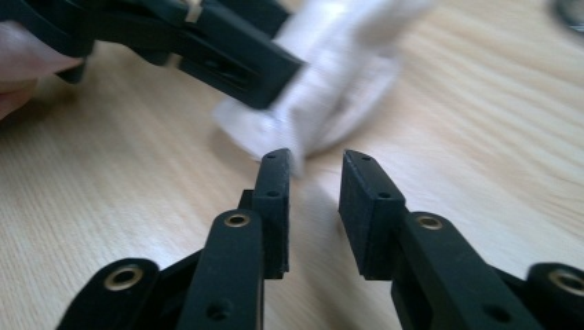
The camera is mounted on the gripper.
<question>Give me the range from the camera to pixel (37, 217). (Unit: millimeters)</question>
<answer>123 mm</answer>
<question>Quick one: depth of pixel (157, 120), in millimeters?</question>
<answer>144 mm</answer>
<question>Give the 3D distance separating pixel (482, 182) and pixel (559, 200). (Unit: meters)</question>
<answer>0.026 m</answer>
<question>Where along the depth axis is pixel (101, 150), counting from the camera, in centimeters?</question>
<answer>13.8 cm</answer>
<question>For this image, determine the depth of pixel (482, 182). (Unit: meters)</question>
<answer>0.114 m</answer>
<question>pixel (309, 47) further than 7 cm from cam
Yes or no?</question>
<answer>yes</answer>
